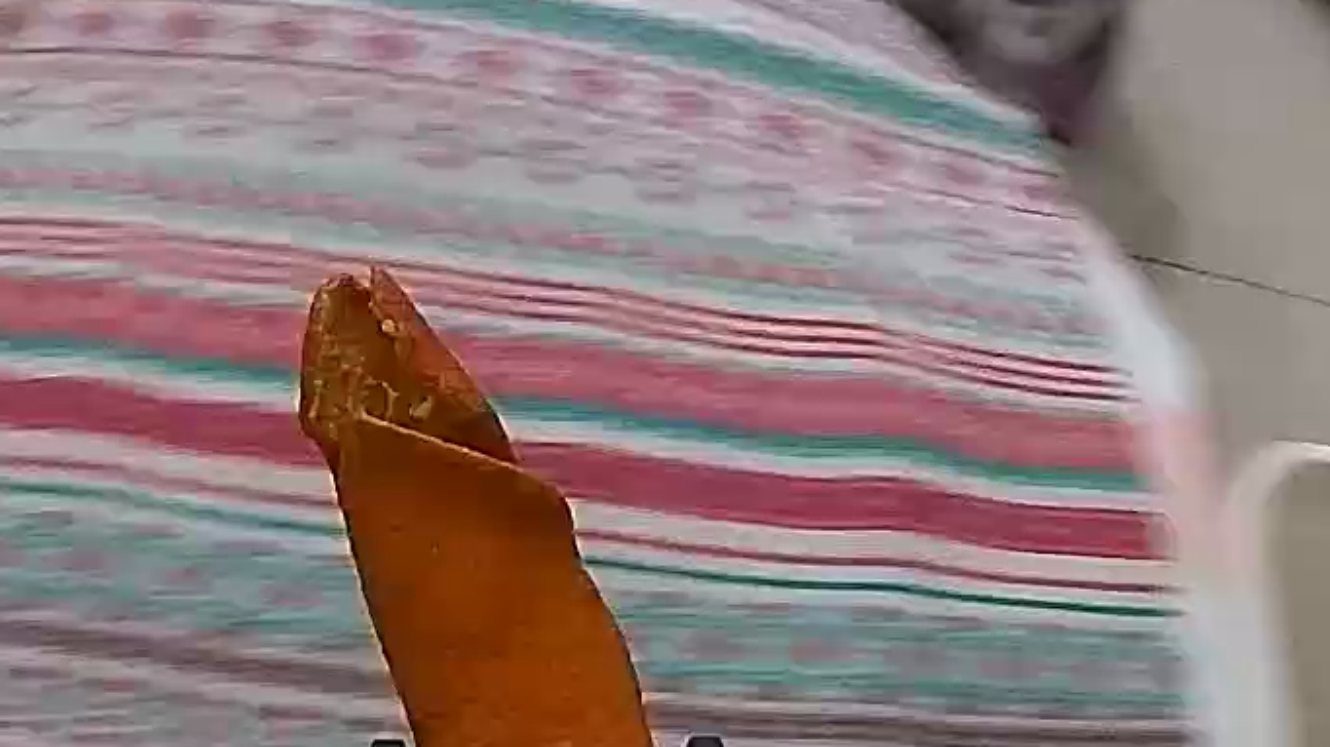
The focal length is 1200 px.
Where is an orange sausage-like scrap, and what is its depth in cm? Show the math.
Location: (500, 642)
Opposite edges: (390, 674), (604, 606)
Size in pixels = sqrt((604 - 390)^2 + (674 - 606)^2) = 225 px
True size ≈ 2.3 cm
Depth = focal length * true size / size in pixels = 1200 * 2.3 / 225 = 12.3 cm
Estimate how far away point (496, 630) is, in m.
0.118
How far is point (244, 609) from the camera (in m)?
0.238
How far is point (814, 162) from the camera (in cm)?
33.0
